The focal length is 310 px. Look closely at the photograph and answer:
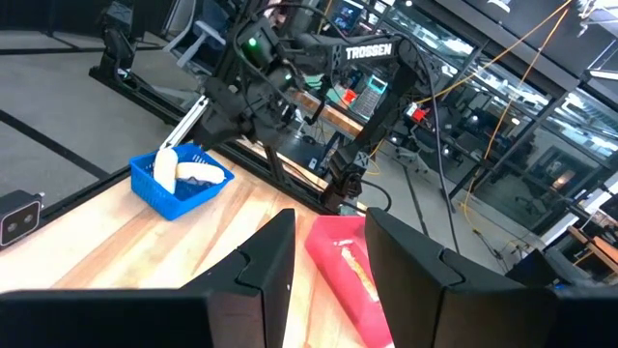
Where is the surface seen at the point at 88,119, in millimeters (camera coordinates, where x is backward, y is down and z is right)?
(-2029, -354, -1419)

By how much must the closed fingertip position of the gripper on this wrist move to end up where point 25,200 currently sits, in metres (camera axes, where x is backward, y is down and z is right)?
(-0.237, 0.011, -0.323)

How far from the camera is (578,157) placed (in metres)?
3.695

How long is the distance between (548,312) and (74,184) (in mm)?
1941

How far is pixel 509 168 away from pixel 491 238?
0.901 meters

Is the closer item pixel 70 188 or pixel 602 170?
pixel 70 188

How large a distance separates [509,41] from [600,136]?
61.41 inches

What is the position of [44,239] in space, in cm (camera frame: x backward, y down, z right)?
(-37.9, 7.9, -31.8)

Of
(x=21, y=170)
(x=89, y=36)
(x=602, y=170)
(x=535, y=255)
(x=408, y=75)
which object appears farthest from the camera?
(x=602, y=170)

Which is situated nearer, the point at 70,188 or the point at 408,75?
the point at 408,75

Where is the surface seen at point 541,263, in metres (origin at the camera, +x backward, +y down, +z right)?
(-3.168, 0.908, 2.382)

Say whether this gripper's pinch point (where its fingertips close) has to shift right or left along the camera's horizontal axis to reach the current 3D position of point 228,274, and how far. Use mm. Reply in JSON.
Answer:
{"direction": "left", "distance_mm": 26}

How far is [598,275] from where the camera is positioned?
3231 mm

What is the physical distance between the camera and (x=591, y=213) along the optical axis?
139.03 inches

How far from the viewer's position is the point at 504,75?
3.559 meters

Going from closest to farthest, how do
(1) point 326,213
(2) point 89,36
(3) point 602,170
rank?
(1) point 326,213 → (2) point 89,36 → (3) point 602,170

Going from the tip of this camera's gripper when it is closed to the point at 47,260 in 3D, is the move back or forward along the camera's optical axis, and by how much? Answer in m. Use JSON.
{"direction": "forward", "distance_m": 0.253}

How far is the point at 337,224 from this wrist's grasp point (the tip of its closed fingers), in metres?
0.563

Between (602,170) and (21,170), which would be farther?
(602,170)

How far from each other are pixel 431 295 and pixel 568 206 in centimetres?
477.4

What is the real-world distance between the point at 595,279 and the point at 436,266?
4481 mm

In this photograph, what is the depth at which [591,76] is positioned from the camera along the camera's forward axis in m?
3.365

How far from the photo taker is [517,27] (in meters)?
3.324

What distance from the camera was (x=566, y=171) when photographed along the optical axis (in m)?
3.773

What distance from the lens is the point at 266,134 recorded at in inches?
20.94

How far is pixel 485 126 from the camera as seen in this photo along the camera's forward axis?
3810 mm

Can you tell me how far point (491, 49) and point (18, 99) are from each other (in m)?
4.207
